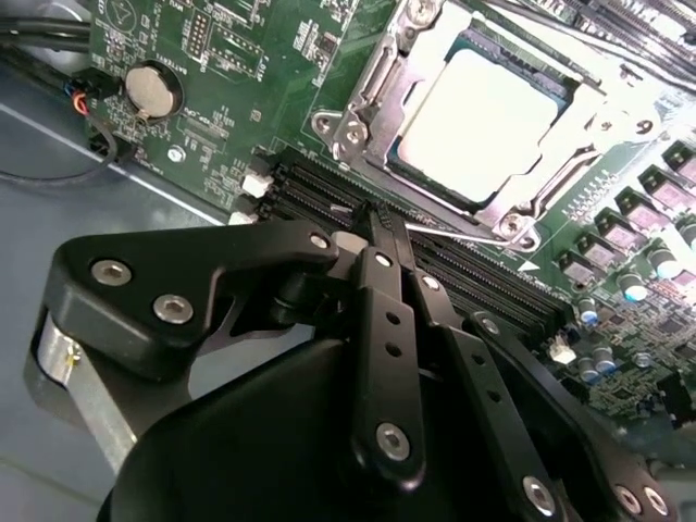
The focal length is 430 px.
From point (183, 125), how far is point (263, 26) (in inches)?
2.22

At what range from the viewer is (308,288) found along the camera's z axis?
0.111 m

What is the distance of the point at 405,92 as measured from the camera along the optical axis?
0.146 metres

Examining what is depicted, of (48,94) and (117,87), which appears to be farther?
(48,94)

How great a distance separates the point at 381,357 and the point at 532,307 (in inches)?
5.33

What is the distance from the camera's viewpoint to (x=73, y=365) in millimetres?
72

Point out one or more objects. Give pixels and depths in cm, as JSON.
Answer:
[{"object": "cpu", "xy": [479, 114], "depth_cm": 14.4}, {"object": "thin metal socket lever", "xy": [480, 239], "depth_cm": 17.7}]

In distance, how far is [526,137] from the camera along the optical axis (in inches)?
5.72

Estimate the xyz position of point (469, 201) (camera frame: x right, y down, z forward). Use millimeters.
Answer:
(47, -22, 166)

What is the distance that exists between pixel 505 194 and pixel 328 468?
12.5 centimetres

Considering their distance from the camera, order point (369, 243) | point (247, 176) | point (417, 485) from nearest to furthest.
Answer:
point (417, 485) → point (369, 243) → point (247, 176)

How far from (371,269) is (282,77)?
0.285 feet

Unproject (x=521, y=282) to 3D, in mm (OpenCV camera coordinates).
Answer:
(76, 11, 186)

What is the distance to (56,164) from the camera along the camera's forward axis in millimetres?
181

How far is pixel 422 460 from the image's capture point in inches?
2.55

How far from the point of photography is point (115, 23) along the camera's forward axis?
0.162 meters

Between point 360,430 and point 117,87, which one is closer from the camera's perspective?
point 360,430

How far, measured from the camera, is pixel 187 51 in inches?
6.38
